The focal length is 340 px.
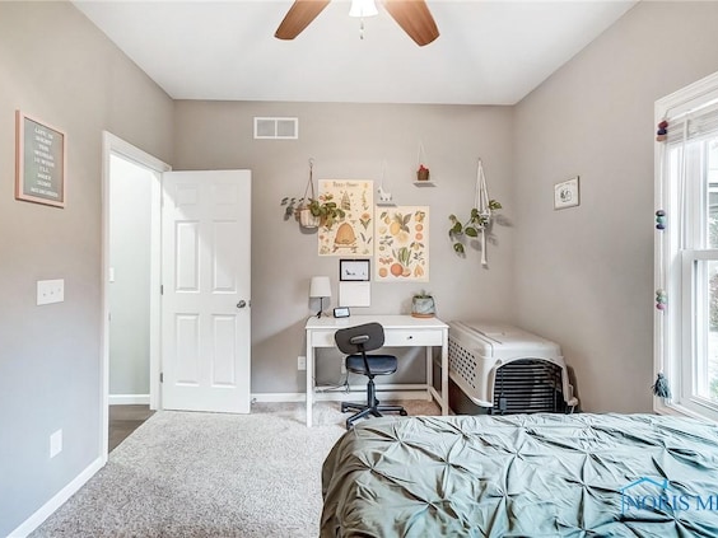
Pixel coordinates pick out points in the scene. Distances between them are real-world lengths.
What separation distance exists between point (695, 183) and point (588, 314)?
0.93 m

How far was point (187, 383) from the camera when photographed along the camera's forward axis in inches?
108

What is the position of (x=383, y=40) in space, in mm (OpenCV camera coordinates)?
(156, -1472, 2164)

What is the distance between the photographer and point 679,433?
45.9 inches

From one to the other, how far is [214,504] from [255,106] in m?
2.94

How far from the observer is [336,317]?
114 inches

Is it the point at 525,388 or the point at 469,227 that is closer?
the point at 525,388

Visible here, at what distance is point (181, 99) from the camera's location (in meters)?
2.91

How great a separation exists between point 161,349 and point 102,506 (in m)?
1.26

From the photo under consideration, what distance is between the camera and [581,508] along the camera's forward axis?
82cm

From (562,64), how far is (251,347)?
3287 mm

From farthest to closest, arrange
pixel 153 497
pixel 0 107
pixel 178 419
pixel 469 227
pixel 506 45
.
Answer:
pixel 469 227 > pixel 178 419 > pixel 506 45 > pixel 153 497 > pixel 0 107

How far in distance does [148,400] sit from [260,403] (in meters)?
1.01

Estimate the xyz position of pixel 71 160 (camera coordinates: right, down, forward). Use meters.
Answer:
(-1.58, -0.59, 1.80)

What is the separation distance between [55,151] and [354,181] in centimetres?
204

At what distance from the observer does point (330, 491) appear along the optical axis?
101 cm

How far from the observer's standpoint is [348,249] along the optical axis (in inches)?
119

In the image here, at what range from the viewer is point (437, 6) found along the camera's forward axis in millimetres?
1861

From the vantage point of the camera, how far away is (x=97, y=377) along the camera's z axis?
6.52 ft

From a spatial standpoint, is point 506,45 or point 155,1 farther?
point 506,45

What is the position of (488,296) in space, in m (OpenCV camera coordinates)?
(1.19, 0.26, 3.15)

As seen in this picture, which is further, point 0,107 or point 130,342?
point 130,342

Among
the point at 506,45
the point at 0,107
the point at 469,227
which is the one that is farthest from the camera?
the point at 469,227
